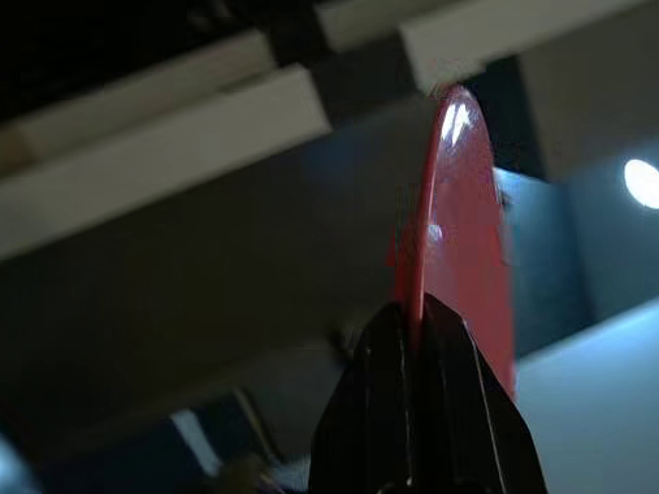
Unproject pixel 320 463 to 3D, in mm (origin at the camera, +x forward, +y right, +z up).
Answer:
(74, -1, -30)

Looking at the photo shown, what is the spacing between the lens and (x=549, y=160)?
112.7cm

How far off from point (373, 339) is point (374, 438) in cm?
2.1

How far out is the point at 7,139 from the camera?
114.3cm

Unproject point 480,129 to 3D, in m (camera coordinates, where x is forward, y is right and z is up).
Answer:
(0.211, 0.061, 0.048)

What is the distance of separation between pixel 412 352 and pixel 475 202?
0.361ft

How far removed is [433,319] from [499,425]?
23mm

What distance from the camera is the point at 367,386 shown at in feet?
0.265

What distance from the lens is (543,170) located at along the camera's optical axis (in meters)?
1.137

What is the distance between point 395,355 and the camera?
0.283 ft

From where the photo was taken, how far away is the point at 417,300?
9.7cm

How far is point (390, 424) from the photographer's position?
0.074 m

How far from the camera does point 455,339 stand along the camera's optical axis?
0.285ft

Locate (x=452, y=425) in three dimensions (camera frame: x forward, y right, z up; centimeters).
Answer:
(7.2, 1.7, -2.5)

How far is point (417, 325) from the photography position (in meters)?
0.094
